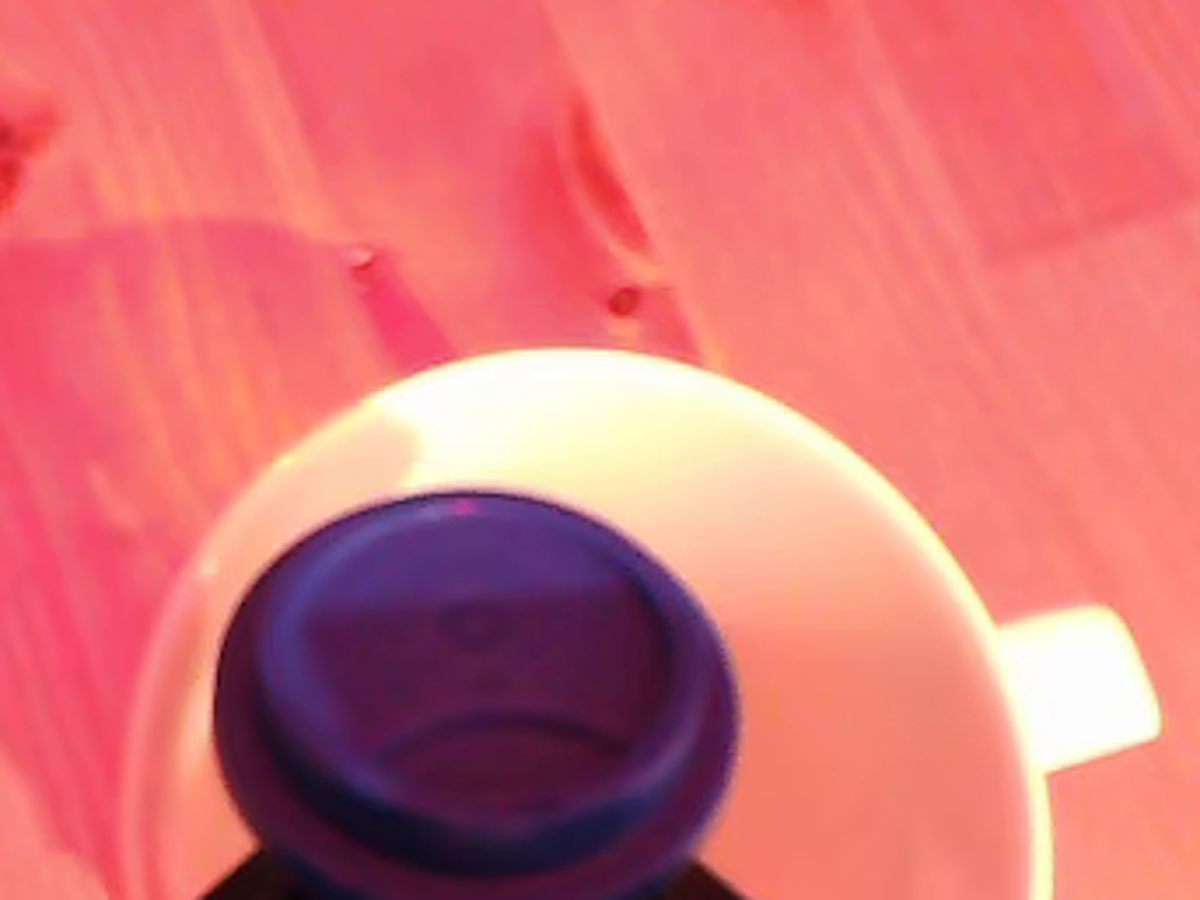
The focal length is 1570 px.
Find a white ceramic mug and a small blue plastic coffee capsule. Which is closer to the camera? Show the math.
White ceramic mug: at (911, 726), depth ≈ 15.2 cm
Small blue plastic coffee capsule: at (474, 702), depth ≈ 9.3 cm
Depths: 9.3 < 15.2
Closer to the camera: small blue plastic coffee capsule
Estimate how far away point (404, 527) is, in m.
0.100
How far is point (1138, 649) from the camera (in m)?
0.236
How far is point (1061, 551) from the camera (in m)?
0.239
